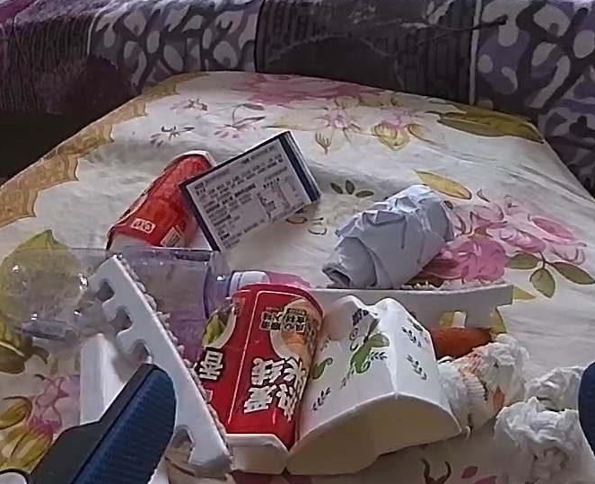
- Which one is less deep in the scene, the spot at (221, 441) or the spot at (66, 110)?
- The nearer to the camera, of the spot at (221, 441) and the spot at (66, 110), is the spot at (221, 441).
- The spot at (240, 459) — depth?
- The spot at (240, 459) has a depth from the camera of 9.0 inches.
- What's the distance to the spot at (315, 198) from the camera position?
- In this image, the depth of the spot at (315, 198) is roughly 16.1 inches.
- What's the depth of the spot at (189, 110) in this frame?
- The estimated depth of the spot at (189, 110) from the camera is 22.2 inches.
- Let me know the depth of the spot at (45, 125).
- The spot at (45, 125) sits 34.5 inches from the camera.
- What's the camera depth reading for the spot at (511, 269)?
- The range from the camera to the spot at (511, 269) is 13.3 inches.
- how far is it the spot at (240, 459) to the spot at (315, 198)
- The distance from the spot at (240, 459) to the spot at (315, 198) is 8.8 inches.
